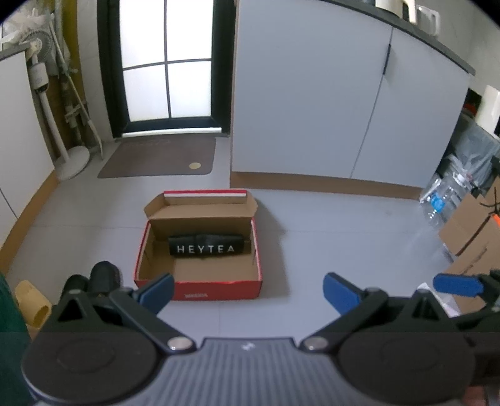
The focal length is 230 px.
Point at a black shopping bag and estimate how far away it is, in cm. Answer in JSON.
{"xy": [208, 247], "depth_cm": 63.0}
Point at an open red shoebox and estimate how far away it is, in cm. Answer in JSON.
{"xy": [216, 289], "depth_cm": 52.0}
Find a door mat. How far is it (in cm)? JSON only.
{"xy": [159, 156], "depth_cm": 102.9}
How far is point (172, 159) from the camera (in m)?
1.015
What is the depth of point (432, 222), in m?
0.849
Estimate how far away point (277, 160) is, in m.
0.789
